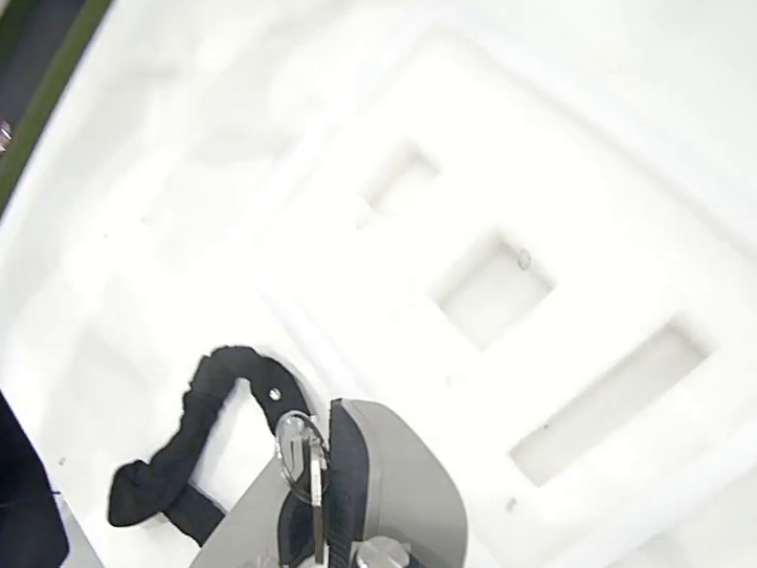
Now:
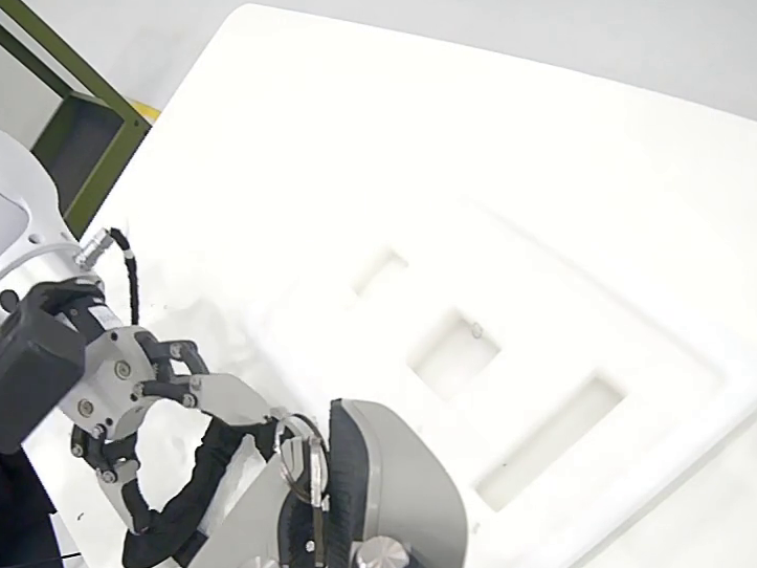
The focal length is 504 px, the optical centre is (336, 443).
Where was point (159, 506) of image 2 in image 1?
[145, 457]
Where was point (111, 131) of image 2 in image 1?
[77, 4]
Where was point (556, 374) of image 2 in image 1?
[624, 320]
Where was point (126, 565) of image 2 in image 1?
[111, 521]
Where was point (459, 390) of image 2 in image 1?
[497, 334]
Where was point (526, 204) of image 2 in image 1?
[594, 91]
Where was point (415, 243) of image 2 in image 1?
[446, 141]
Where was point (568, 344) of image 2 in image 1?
[641, 280]
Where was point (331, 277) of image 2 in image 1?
[339, 184]
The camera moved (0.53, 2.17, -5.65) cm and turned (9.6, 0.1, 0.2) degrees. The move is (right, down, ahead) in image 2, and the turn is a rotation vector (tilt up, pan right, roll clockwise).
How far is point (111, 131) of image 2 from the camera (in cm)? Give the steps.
Same point in image 1: (77, 4)
Lens distortion: too large to triangulate
Depth: about 102.4 cm
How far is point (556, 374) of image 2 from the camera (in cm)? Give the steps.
Same point in image 1: (624, 320)
Lens distortion: too large to triangulate
Depth: about 29.8 cm
